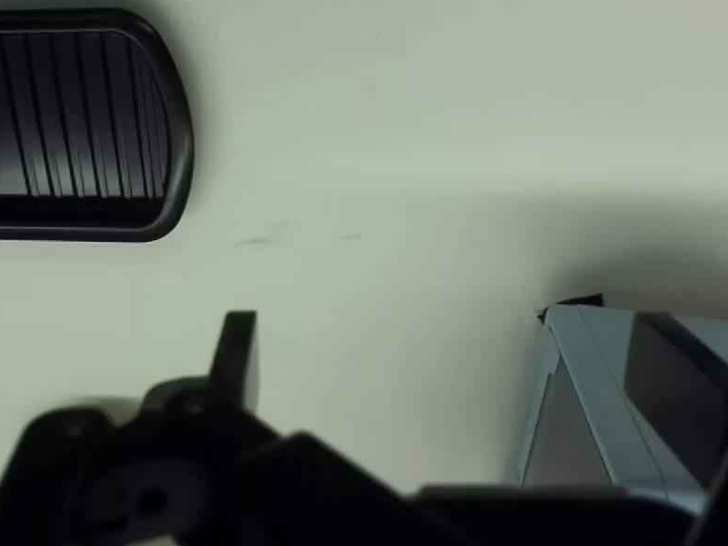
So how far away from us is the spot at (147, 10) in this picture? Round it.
Approx. 42 cm

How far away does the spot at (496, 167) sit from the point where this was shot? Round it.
Approx. 46 cm

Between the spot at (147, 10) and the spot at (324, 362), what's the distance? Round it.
Approx. 28 cm

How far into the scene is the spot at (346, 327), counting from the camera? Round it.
Approx. 51 cm

